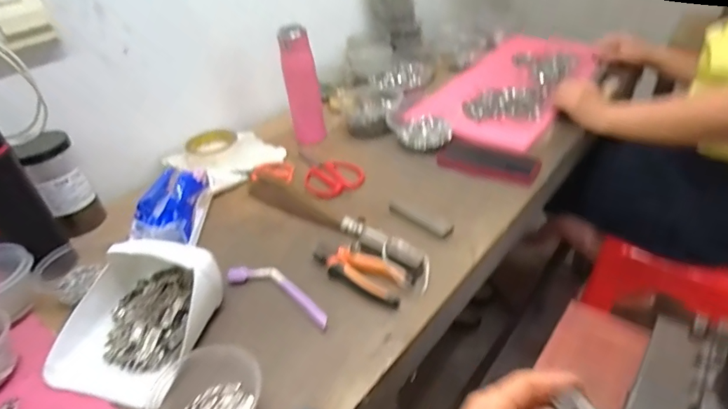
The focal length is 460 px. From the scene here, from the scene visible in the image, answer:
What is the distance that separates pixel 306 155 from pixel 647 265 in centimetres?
74.0

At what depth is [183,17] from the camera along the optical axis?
96.1 centimetres

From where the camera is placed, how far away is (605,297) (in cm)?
103.0

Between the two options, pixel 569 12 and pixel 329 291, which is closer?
pixel 329 291

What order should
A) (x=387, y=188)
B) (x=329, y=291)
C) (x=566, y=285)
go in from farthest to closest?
(x=566, y=285) → (x=387, y=188) → (x=329, y=291)

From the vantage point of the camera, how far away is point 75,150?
729 mm

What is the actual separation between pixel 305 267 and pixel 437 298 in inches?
7.30

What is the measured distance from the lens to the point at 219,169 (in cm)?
83.1

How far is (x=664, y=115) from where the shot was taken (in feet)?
2.543

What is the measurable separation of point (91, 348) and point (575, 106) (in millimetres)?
862

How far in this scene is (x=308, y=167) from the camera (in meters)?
0.860

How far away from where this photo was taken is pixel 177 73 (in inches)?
38.39

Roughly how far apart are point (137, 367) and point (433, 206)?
0.448 meters

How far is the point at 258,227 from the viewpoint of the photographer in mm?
718

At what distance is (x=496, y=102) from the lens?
0.948 meters

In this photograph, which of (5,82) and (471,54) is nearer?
(5,82)

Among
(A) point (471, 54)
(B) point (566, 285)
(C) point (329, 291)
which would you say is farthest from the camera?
(B) point (566, 285)

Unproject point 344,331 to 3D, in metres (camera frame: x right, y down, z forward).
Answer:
(-0.024, 0.151, 0.550)

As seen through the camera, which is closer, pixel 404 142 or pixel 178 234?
pixel 178 234

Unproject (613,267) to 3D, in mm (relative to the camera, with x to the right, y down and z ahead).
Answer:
(542, 138, 1008)

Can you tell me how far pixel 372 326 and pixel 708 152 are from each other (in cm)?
67.5

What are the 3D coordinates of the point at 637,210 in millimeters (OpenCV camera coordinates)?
(558, 12, 945)

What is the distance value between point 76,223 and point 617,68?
111.6cm
